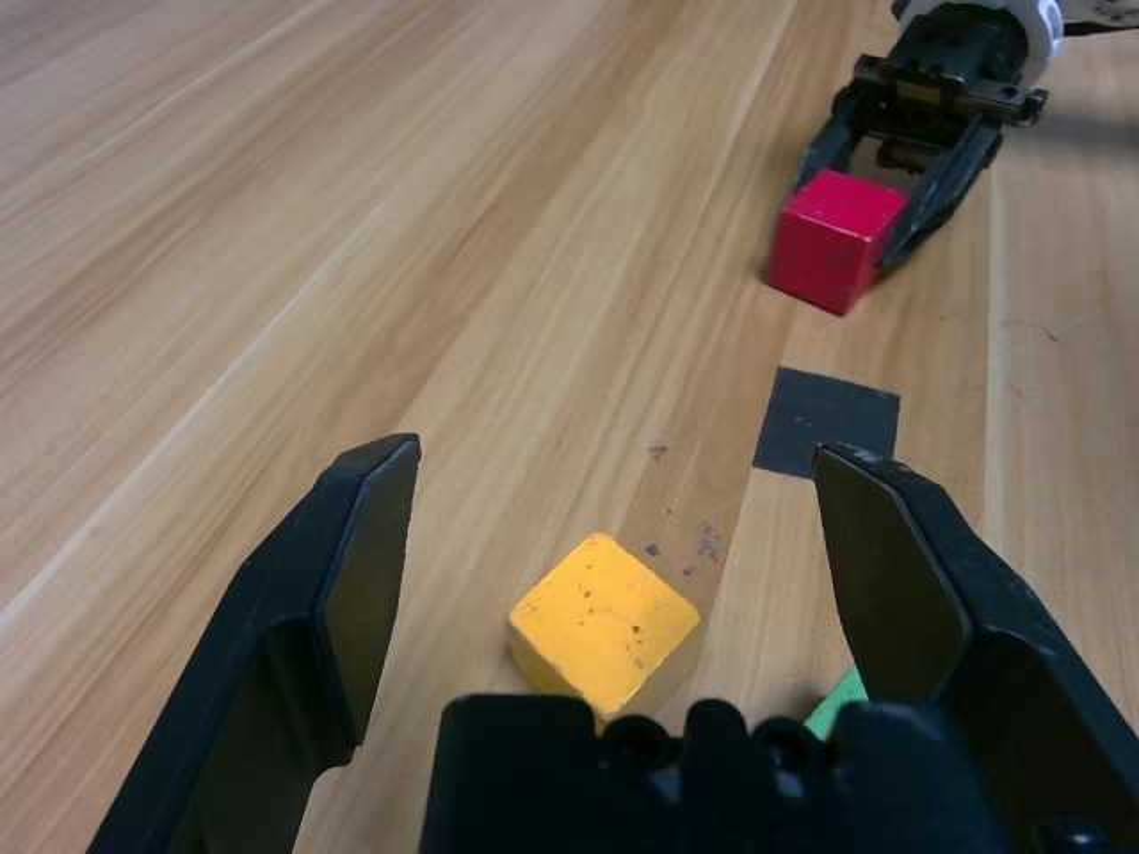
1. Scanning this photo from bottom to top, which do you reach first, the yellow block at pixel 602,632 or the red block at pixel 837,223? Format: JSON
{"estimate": "the yellow block"}
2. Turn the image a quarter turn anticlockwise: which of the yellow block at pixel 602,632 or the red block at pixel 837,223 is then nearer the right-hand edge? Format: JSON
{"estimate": "the yellow block"}
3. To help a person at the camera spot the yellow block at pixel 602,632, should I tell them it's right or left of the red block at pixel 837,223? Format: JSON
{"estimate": "left"}
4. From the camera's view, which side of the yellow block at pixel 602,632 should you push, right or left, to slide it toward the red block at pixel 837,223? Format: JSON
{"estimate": "left"}
